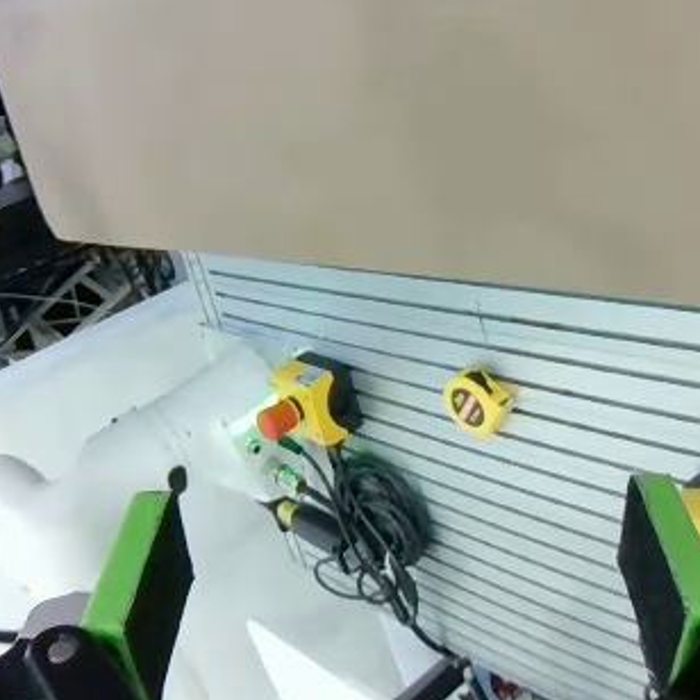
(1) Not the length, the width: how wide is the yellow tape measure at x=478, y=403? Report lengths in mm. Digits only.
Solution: 59
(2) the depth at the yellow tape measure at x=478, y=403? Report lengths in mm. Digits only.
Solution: 712
